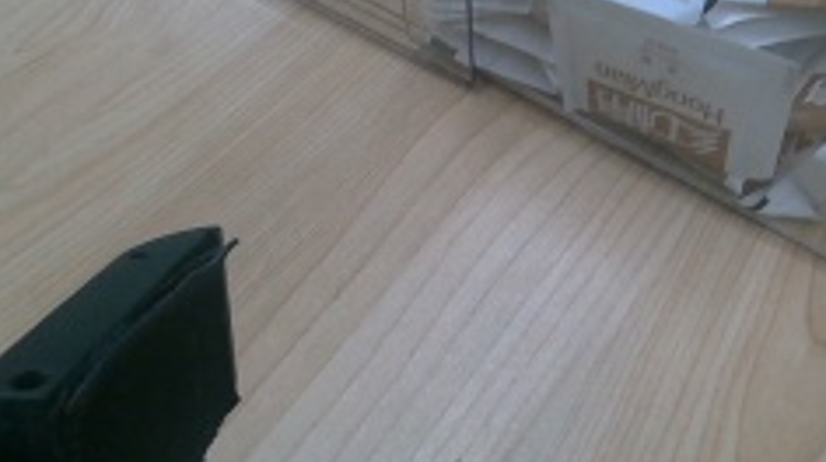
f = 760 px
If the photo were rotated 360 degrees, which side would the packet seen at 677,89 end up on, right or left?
right
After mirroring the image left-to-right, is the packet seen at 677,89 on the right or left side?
left
